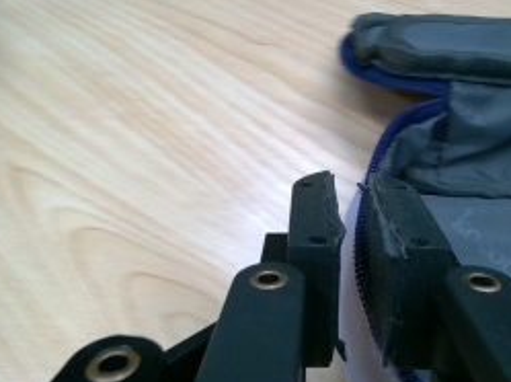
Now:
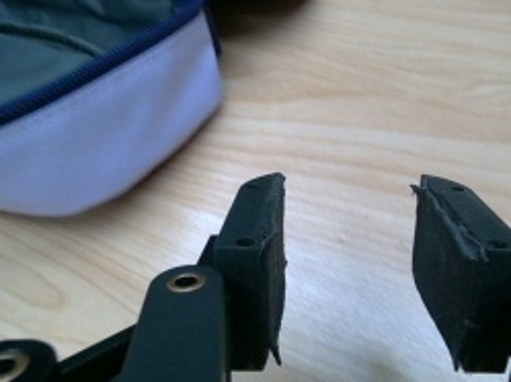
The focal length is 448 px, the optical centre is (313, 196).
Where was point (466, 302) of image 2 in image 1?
on the gripper
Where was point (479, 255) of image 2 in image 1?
on the gripper
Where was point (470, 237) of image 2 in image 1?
on the gripper
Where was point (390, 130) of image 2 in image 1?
out of view
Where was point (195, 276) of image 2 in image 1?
on the gripper
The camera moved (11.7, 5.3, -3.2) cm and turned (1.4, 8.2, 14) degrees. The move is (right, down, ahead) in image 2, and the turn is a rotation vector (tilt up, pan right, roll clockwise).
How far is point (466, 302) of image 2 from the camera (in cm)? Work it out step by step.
Match in image 1: it moves with the camera, so can't triangulate
Estimated depth: about 6.8 cm
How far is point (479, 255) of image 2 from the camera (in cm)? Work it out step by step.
Match in image 1: it moves with the camera, so can't triangulate
Estimated depth: about 6.6 cm
